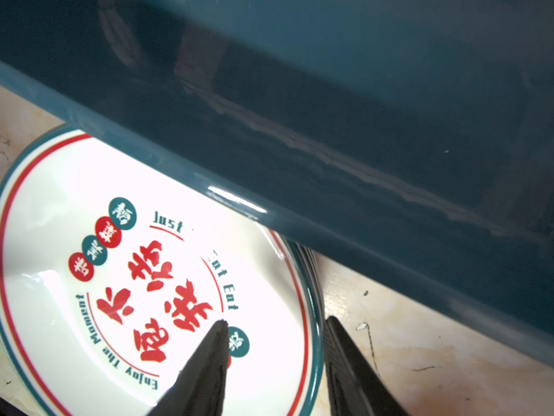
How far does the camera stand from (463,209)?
121 mm

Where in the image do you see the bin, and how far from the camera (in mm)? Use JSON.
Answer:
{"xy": [383, 108], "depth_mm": 118}

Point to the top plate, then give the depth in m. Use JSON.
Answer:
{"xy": [153, 288], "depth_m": 0.147}

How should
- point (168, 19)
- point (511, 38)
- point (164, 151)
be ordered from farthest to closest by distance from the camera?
point (168, 19) → point (511, 38) → point (164, 151)

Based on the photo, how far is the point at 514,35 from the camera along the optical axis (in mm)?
103

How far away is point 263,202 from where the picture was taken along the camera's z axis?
7.0 cm

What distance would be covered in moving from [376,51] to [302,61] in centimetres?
3.7

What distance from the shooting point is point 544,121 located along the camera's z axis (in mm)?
107

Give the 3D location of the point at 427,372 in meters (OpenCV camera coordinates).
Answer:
(0.092, 0.094, 0.148)

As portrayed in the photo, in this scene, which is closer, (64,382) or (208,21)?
(208,21)

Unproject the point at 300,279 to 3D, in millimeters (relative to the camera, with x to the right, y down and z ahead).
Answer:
(11, 32, 113)

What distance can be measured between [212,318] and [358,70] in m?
0.153

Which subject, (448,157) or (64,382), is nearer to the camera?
(448,157)

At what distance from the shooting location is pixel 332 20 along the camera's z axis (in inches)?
4.49

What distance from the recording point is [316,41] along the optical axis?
0.384ft

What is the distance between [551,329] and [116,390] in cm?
23.0

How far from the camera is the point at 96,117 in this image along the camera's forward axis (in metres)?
0.075

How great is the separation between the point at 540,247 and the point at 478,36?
0.327 feet

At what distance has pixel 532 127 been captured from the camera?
0.357 ft
